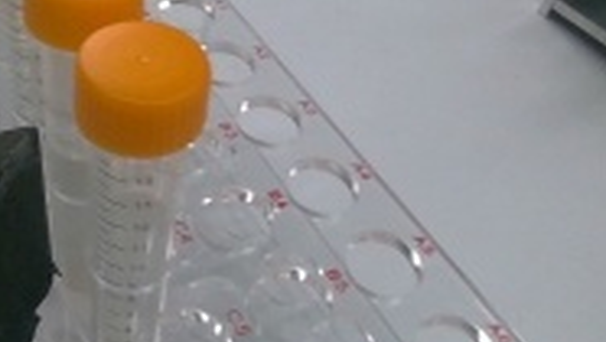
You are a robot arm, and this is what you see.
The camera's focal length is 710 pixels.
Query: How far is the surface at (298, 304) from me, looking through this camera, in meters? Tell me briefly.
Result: The surface at (298, 304) appears at a camera distance of 0.14 meters.
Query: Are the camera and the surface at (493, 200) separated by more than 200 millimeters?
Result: yes
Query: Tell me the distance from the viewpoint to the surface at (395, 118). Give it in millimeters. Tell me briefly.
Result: Along the camera's viewing axis, the surface at (395, 118) is 300 millimeters out.
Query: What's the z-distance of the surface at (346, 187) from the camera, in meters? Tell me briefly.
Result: From the viewpoint of this photo, the surface at (346, 187) is 0.17 meters away.
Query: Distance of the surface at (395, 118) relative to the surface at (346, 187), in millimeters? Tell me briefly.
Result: The distance separating the surface at (346, 187) and the surface at (395, 118) is roughly 135 millimeters.
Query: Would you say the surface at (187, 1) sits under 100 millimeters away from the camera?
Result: no
